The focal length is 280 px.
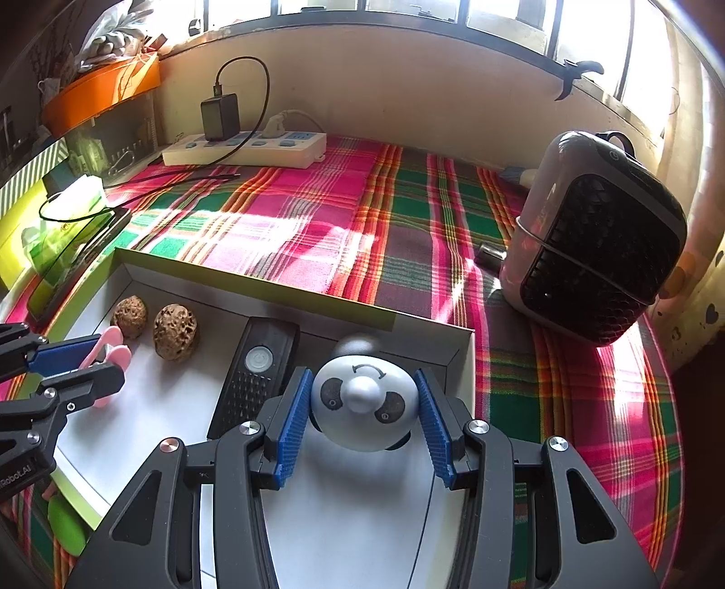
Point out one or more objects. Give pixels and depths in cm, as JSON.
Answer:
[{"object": "white panda-face ball", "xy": [363, 403], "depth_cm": 10.0}]

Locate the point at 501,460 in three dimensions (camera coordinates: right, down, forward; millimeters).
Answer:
(39, 43, 61)

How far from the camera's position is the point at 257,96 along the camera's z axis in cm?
33.4

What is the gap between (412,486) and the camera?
0.105 m

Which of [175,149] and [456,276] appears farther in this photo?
[175,149]

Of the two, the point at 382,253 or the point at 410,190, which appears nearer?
the point at 382,253

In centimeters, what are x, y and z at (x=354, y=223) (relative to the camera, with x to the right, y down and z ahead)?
(-0.5, -6.8, 22.7)

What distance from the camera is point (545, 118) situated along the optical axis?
270mm

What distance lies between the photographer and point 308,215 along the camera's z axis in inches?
8.86

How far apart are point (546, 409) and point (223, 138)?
0.450 meters

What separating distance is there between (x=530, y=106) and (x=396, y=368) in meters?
0.414

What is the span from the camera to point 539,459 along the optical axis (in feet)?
0.206

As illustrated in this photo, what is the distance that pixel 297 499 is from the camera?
3.85 inches

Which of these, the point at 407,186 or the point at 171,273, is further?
the point at 407,186

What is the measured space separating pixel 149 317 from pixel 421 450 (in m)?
0.181

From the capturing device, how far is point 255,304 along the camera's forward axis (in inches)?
5.59

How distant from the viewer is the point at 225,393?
105mm

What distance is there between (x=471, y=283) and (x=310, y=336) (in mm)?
120
